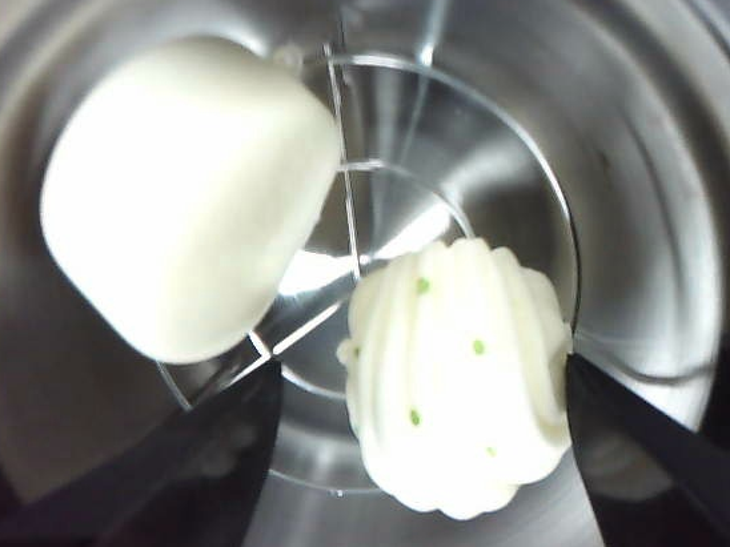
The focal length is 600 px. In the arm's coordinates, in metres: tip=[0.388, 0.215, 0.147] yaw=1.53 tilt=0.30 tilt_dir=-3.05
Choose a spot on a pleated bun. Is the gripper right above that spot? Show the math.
Pleated bun: at (460, 381)
Where the gripper would land: (427, 376)
Gap right in the picture ≈ 0.007 m
Gap up in the picture ≈ 0.000 m
Picture right, in the arm's axes = (cos(yaw), sin(yaw)) = (cos(1.53), sin(1.53)) = (0.041, 0.999)
Picture up, in the arm's axes = (-sin(yaw), cos(yaw)) = (-0.999, 0.041)
Move = gap right × picture right + gap up × picture up = 0.007 × (0.041, 0.999) + 0.000 × (-0.999, 0.041) = (0.000, 0.007) m
Target = tip + move = (0.388, 0.215) + (0.000, 0.007) = (0.388, 0.222) m
Length of the move = √(0.000² + 0.007²) = 0.007 m
Lined up (within 0.02 m)? 0.007 < 0.02, so yes
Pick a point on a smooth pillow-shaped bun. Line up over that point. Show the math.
Smooth pillow-shaped bun: at (185, 194)
Where the gripper would land: (427, 376)
Gap right in the picture ≈ -0.042 m
Gap up in the picture ≈ 0.037 m
Picture right, in the arm's axes = (cos(yaw), sin(yaw)) = (cos(1.53), sin(1.53)) = (0.041, 0.999)
Picture up, in the arm's axes = (-sin(yaw), cos(yaw)) = (-0.999, 0.041)
Move = gap right × picture right + gap up × picture up = -0.042 × (0.041, 0.999) + 0.037 × (-0.999, 0.041) = (-0.039, -0.040) m
Target = tip + move = (0.388, 0.215) + (-0.039, -0.040) = (0.349, 0.175) m
Length of the move = √((-0.039)² + (-0.040)²) = 0.056 m
Lined up to begin with (within 0.02 m)? 0.056 ≥ 0.02, so no
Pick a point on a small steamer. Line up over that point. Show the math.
Small steamer: at (678, 181)
Where the gripper would land: (427, 376)
Gap right in the picture ≈ 0.068 m
Gap up in the picture ≈ 0.042 m
Picture right, in the arm's axes = (cos(yaw), sin(yaw)) = (cos(1.53), sin(1.53)) = (0.041, 0.999)
Picture up, in the arm's axes = (-sin(yaw), cos(yaw)) = (-0.999, 0.041)
Move = gap right × picture right + gap up × picture up = 0.068 × (0.041, 0.999) + 0.042 × (-0.999, 0.041) = (-0.039, 0.070) m
Target = tip + move = (0.388, 0.215) + (-0.039, 0.070) = (0.349, 0.285) m
Length of the move = √((-0.039)² + 0.070²) = 0.080 m
Lined up to begin with (within 0.02 m)? 0.080 ≥ 0.02, so no
